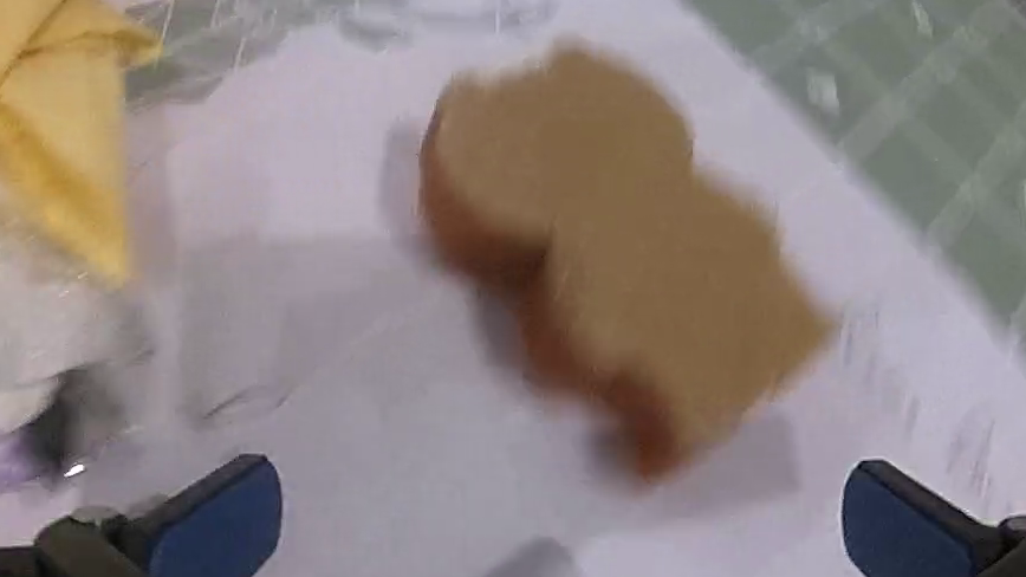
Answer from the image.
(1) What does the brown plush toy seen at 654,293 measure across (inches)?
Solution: About 2.5 in.
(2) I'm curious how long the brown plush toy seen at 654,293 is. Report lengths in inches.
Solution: About 4.4 in.
